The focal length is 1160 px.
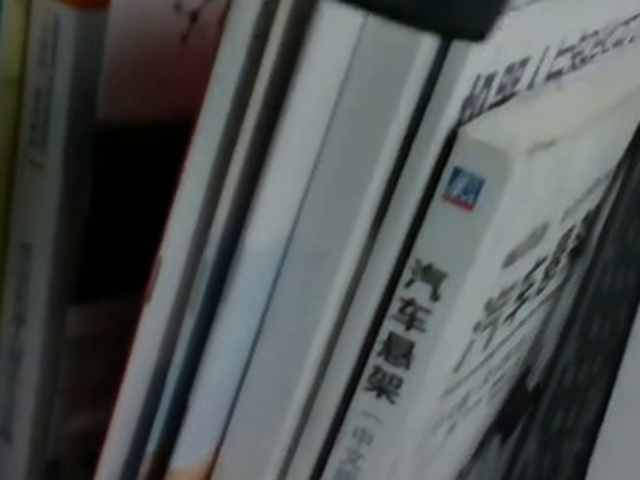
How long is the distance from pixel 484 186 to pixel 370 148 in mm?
23

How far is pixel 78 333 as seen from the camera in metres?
0.30

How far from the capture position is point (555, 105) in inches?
9.32

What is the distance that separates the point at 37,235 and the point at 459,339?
0.373 feet

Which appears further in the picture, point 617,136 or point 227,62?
point 617,136

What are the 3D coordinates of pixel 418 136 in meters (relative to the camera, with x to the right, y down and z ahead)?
(0.017, -0.018, 0.204)

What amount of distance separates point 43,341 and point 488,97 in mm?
141

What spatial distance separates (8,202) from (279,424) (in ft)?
0.34

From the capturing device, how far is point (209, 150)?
0.20 meters

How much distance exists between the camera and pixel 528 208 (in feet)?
0.75

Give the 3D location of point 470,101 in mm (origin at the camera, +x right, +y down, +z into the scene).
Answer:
(27, -25, 209)

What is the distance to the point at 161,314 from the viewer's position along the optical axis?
0.721 feet

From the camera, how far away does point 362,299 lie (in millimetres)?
218

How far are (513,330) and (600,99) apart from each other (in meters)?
0.06

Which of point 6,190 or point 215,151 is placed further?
point 6,190

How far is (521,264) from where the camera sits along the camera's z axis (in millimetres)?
247

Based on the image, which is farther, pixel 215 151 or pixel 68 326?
pixel 68 326

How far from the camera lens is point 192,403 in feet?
0.75

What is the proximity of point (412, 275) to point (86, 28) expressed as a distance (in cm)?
9.9

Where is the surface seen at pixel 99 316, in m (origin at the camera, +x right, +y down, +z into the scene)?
(-0.057, 0.020, 0.308)

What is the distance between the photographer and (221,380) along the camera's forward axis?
0.23 m
